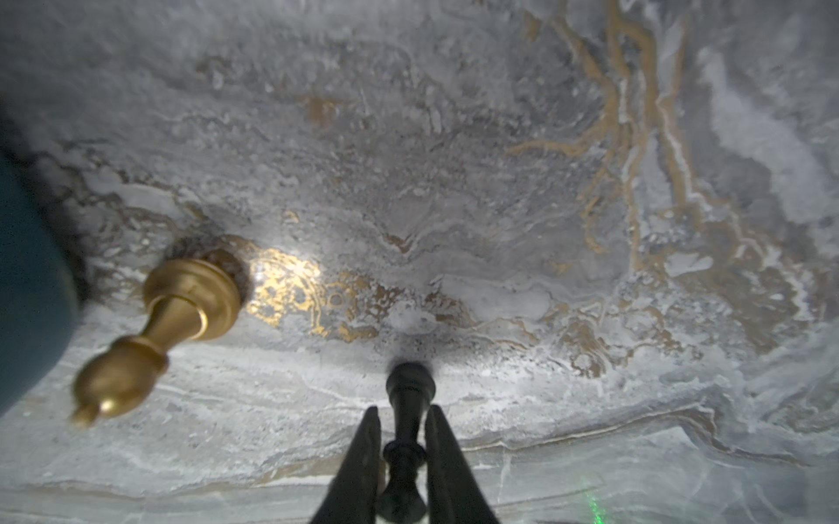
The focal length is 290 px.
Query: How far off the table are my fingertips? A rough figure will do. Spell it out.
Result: eighteen millimetres
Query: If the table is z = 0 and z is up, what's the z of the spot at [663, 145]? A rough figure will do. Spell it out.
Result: zero millimetres
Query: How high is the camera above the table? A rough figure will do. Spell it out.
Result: eighty-two millimetres
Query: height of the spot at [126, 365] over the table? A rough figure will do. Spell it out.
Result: thirty millimetres
